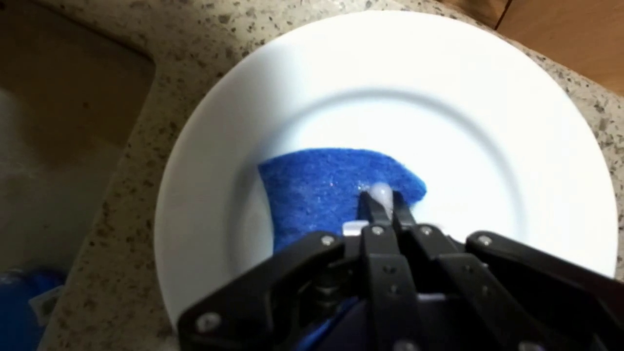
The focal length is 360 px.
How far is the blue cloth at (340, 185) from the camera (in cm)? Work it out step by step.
Physical span: about 6.9 cm
Endpoints: (270, 206), (404, 167)
Span in pixels = sqrt((404 - 270)^2 + (206 - 167)^2) = 140 px
Distance from the camera = focal length * physical span / span in pixels = 360 * 6.9 / 140 = 17.7 cm
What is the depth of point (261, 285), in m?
0.10
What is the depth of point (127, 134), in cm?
34.1
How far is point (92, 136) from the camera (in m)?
0.34
